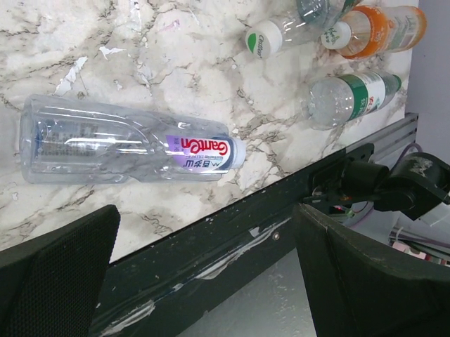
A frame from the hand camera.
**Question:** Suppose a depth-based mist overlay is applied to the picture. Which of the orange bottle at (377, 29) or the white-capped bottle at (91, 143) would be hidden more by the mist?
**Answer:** the orange bottle

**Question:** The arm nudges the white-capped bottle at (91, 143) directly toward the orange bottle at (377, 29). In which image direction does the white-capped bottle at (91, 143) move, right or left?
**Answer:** right

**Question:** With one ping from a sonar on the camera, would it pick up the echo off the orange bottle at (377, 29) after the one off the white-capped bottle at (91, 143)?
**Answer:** yes

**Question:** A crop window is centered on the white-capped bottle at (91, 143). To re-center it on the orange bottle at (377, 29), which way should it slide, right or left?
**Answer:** right

